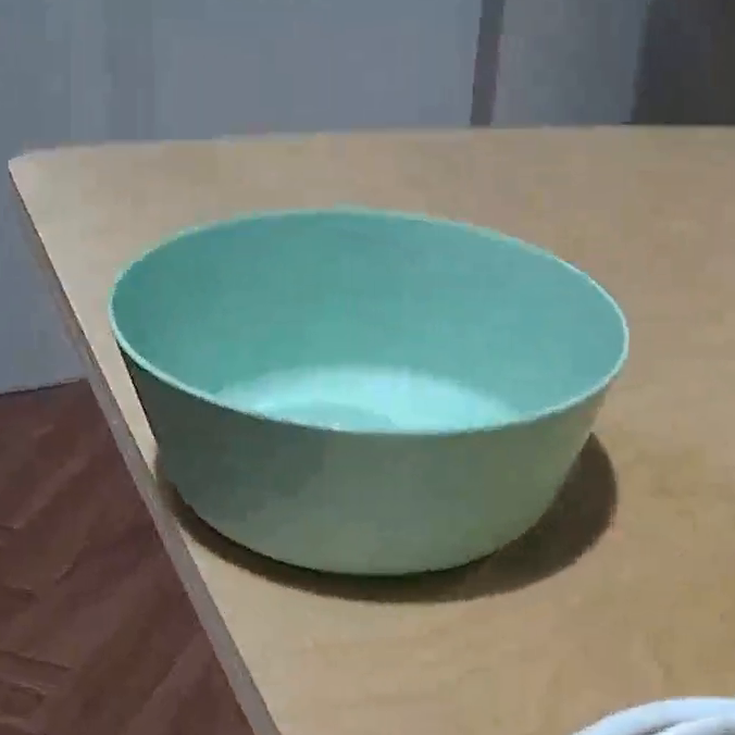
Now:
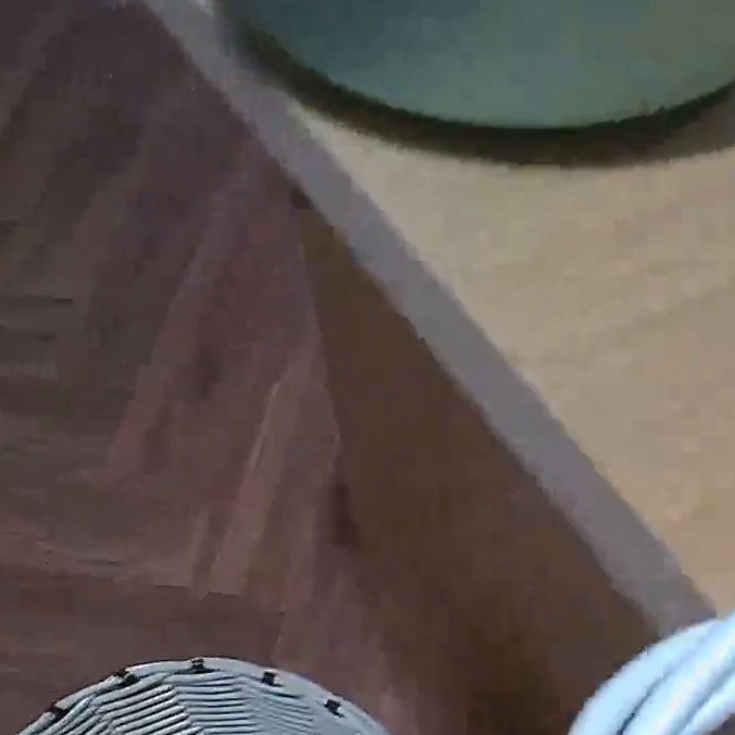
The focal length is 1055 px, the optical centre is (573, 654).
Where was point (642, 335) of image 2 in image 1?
[382, 715]
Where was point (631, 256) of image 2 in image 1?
[391, 664]
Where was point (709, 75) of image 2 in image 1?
[472, 555]
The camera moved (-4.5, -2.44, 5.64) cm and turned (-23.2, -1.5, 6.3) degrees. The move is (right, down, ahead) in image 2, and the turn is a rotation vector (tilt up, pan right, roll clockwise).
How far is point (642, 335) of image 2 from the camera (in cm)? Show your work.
Match in image 1: (382, 715)
Lens distortion: small
With the camera's turn undone = (382, 715) rotated by (23.2, 1.5, -6.3) degrees = (384, 295)
Shift in x = 384 - 642 = -258 px
Pixels from centre = 384 - 573 = -189 px
Depth = (focal length * move right - pixels from centre * move ahead) / shift = (1055 * (-4.5) - (-189) * 5.64) / (-258) = (-4747.5 - (-1065.96)) / (-258) = -3681.54 / (-258) = 14.3 cm
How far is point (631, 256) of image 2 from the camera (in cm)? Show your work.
Match in image 1: (391, 664)
Lens distortion: small
With the camera's turn undone = (391, 664) rotated by (23.2, 1.5, -6.3) degrees = (384, 236)
Shift in x = 384 - 631 = -247 px
Pixels from centre = 384 - 573 = -189 px
Depth = (focal length * move right - pixels from centre * move ahead) / shift = (1055 * (-4.5) - (-189) * 5.64) / (-247) = (-4747.5 - (-1065.96)) / (-247) = -3681.54 / (-247) = 14.9 cm
